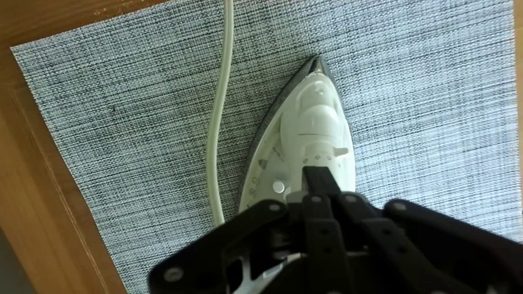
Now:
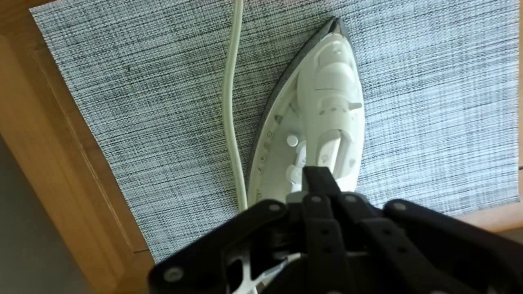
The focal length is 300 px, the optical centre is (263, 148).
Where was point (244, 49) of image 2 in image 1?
[235, 89]
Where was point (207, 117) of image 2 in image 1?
[196, 159]
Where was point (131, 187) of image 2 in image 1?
[112, 233]
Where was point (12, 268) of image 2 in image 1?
out of view
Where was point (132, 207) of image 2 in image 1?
[113, 254]
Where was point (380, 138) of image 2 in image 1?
[378, 181]
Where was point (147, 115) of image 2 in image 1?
[132, 156]
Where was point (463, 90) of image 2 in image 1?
[462, 133]
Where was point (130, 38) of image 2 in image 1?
[116, 77]
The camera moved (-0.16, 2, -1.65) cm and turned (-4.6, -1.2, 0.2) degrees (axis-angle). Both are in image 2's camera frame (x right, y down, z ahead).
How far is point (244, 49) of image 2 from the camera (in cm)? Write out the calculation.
Match in image 1: (235, 89)
Lens distortion: small
Without the rotation = (235, 89) rotated by (4.6, 1.2, -0.2) degrees = (241, 64)
Disparity in y = 64 − 49 = 15 px
Pixels from centre = 64 − 148 = -84 px
Depth = (focal length × move down − pixels from centre × move ahead) / disparity = (300 × 2 − (-84) × (-1.65)) / 15 = (600 − 138.6) / 15 = 461.4 / 15 = 30.8 cm
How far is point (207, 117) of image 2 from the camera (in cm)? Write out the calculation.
Match in image 1: (196, 159)
Lens distortion: small
Without the rotation = (196, 159) rotated by (4.6, 1.2, -0.2) degrees = (203, 135)
Disparity in y = 135 − 117 = 18 px
Pixels from centre = 135 − 148 = -13 px
Depth = (focal length × move down − pixels from centre × move ahead) / disparity = (300 × 2 − (-13) × (-1.65)) / 18 = (600 − 21.45) / 18 = 578.55 / 18 = 32.1 cm
